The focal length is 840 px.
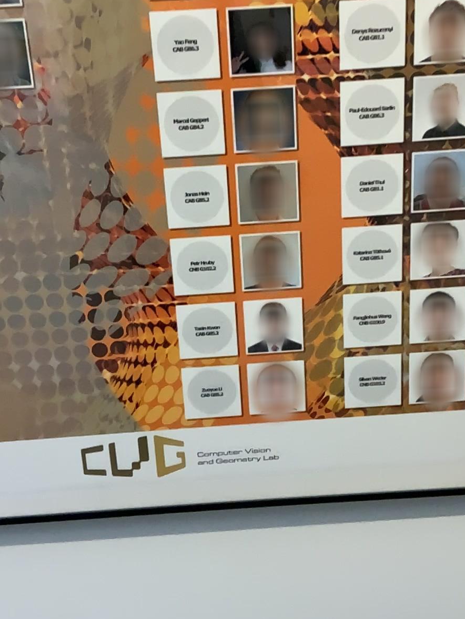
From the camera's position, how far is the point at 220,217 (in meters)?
1.02

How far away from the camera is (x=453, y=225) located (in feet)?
3.38

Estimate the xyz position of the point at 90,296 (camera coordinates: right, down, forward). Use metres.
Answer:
(-0.18, -0.02, 1.05)

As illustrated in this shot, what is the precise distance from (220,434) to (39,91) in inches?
19.6

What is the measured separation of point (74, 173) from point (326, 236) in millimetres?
314

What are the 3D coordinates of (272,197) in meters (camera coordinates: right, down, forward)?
(0.05, -0.14, 1.01)

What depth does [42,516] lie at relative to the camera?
46.8 inches

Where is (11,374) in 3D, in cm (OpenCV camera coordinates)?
(-28, 8, 110)

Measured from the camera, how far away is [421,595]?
1.27 m

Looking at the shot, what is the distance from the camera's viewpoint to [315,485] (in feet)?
3.84

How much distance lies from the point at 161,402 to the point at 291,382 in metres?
0.17

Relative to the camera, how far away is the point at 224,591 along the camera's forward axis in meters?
1.26

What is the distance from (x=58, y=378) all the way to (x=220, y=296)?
24cm

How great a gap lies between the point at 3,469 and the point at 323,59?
0.68m

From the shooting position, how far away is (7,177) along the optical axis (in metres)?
1.00

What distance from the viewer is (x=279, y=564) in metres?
1.24

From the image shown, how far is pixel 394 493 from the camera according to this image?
1187 mm
